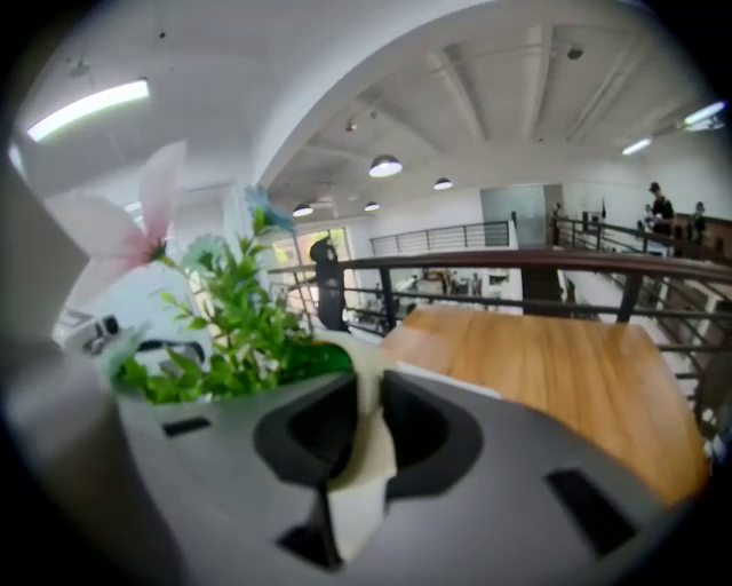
Prompt: Let me know the depth of point <440, 187>. (Unit: cm) Round it. Write numbers in words.
Response: four hundred sixty-three centimetres

Prompt: Estimate the camera's range to point <304, 182>. (Unit: cm) Round it. Write numbers in words.
Response: five hundred twenty-one centimetres

Prompt: Nearer to camera: point <349, 167>, or point <271, 165>?
Response: point <271, 165>

Prompt: What depth would a depth sensor at the camera report for point <485, 174>, in cm? Round it. Write numbers in words.
Response: four hundred thirty-two centimetres

